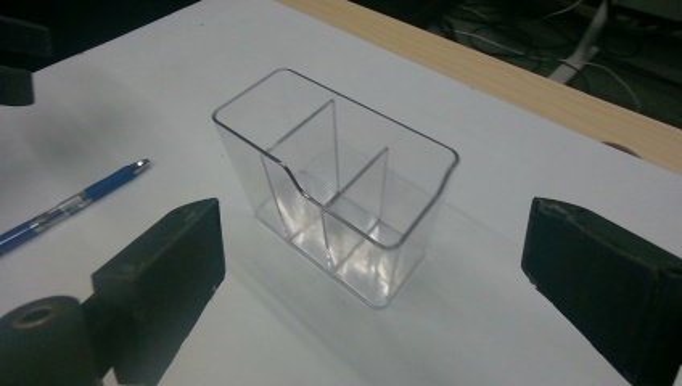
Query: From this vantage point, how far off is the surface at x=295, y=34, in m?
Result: Approximately 0.440m.
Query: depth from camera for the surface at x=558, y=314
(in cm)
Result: That's 22.3cm.
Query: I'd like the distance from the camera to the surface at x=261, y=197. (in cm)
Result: 22.9cm, roughly.
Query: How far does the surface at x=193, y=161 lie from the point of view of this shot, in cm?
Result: It's roughly 31.5cm from the lens.
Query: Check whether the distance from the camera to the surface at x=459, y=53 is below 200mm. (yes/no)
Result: No
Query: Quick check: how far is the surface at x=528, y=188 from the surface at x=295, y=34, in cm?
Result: Looks like 32.8cm.
